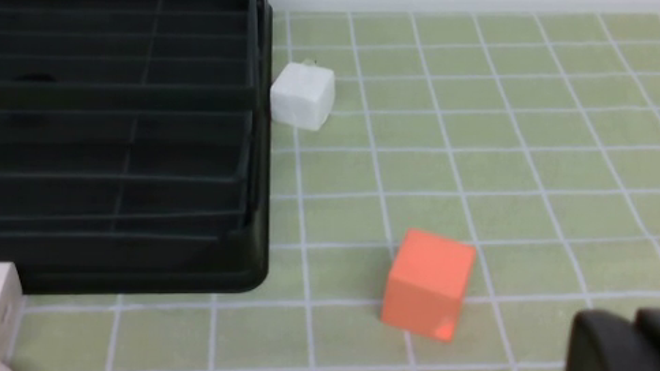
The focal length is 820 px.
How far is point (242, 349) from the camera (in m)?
0.401
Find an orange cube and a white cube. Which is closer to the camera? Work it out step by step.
Orange cube: pixel (430, 273), depth ≈ 38.9 cm
White cube: pixel (303, 92), depth ≈ 51.6 cm
Comparison: 38.9 < 51.6
Closer: orange cube
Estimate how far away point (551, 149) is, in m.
0.532
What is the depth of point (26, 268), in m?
0.411
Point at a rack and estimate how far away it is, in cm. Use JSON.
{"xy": [70, 47], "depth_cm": 53.2}
